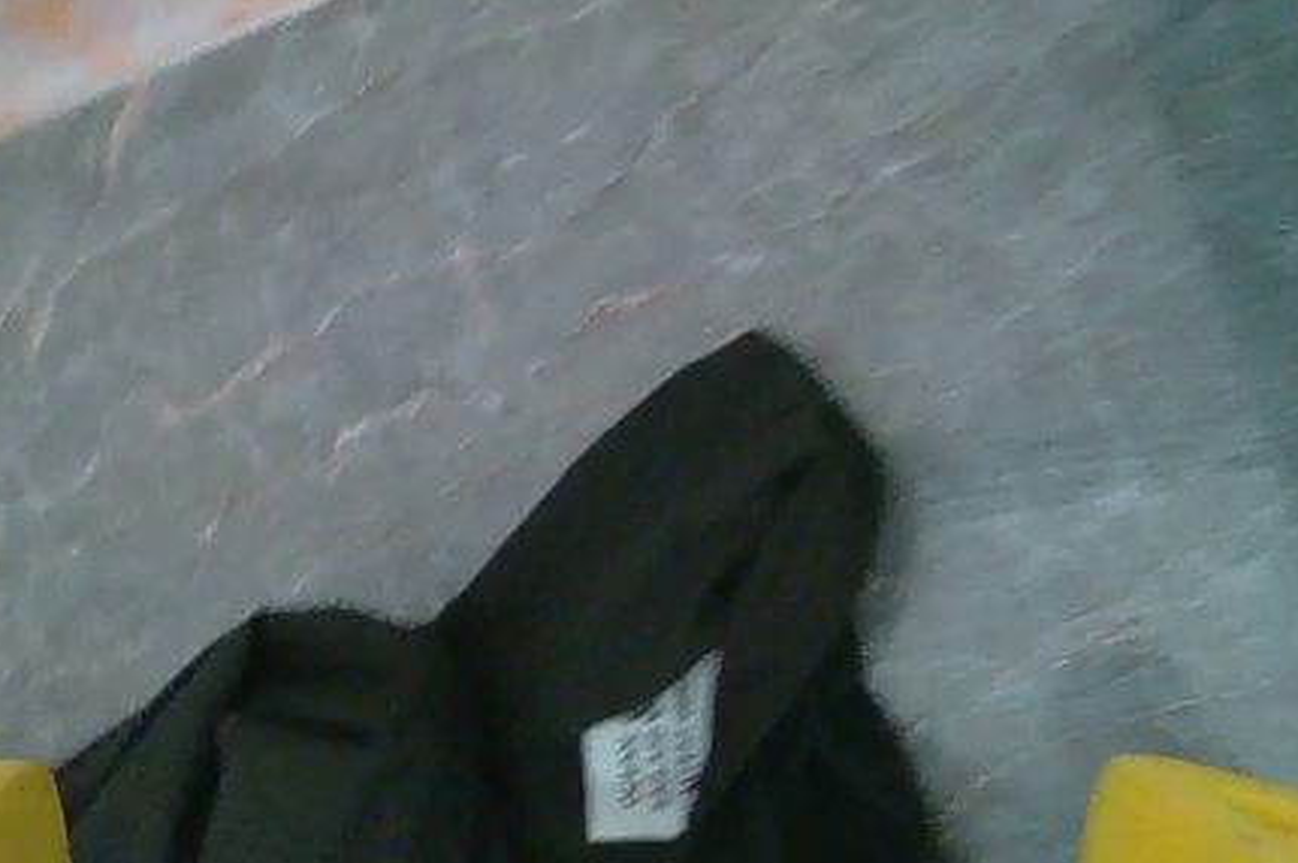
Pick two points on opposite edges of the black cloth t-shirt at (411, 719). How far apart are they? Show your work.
Real span ≈ 17.9 cm
Opposite edges: (128, 719), (885, 719)
Span in pixels = 885 - 128 = 757 px
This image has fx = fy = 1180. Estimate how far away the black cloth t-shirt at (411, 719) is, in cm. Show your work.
Distance from the camera = focal length · real span / span in pixels = 1180 · 17.9 / 757 = 27.9 cm
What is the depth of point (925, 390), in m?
0.28
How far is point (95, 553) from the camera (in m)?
0.37
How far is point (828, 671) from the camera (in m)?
0.26
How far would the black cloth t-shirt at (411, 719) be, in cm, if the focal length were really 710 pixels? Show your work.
Distance from the camera = focal length · real span / span in pixels = 710 · 17.9 / 757 = 16.8 cm
